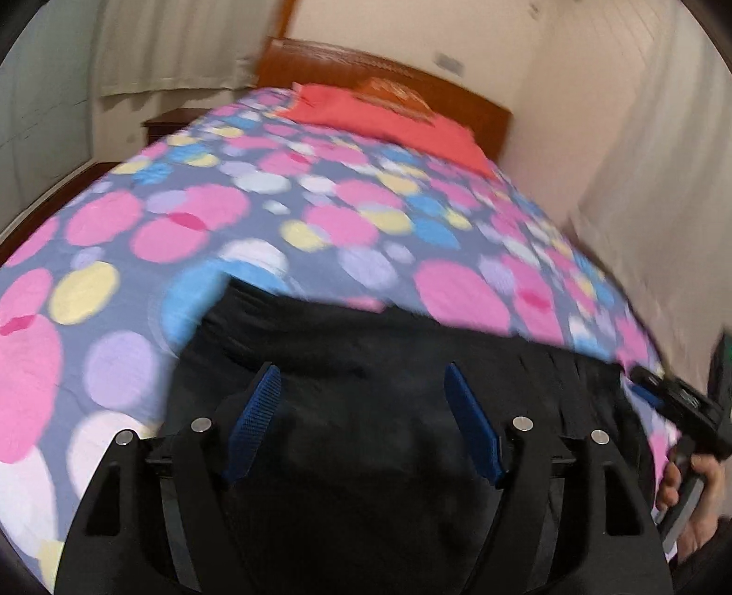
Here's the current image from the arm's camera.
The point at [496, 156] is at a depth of 1471mm.
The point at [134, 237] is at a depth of 297mm.
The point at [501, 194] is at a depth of 961mm.
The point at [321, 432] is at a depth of 204mm.
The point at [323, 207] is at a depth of 485mm.
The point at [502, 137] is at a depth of 1398mm.
